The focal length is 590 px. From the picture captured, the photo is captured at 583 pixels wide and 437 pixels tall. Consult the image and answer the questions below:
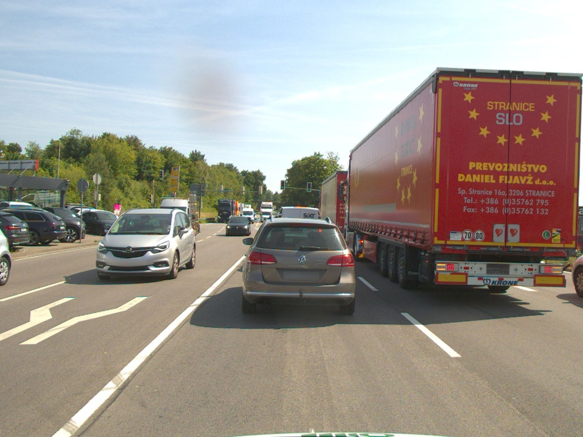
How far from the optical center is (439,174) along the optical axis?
10017 mm

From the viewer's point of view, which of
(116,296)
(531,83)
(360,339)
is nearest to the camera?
(360,339)

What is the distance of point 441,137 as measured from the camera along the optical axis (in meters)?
10.00

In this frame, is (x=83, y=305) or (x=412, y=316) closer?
(x=412, y=316)

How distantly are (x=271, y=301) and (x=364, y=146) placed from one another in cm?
1192

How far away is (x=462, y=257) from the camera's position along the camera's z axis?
14474mm

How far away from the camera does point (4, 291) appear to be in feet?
39.0

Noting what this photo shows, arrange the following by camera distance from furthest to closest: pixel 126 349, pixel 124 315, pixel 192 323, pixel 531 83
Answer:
pixel 531 83
pixel 124 315
pixel 192 323
pixel 126 349

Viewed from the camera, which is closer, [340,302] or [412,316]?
[340,302]

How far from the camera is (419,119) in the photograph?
11.2 m

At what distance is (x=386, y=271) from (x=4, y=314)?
369 inches

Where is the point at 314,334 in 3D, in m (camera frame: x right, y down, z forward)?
(0.30, 1.46, 7.81)

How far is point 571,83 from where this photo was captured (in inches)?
394

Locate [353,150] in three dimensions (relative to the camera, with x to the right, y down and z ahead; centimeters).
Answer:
(243, -251, 2276)

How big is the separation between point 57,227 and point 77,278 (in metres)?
12.2

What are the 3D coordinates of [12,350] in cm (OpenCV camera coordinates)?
(-314, 142, 677)

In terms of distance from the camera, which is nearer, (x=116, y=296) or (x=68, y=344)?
(x=68, y=344)

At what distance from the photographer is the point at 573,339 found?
7455 mm

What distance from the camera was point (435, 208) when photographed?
995 cm

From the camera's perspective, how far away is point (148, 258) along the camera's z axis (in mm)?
13961

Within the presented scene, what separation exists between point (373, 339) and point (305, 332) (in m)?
0.90

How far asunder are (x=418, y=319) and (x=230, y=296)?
12.3 ft

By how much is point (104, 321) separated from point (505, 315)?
20.4 feet
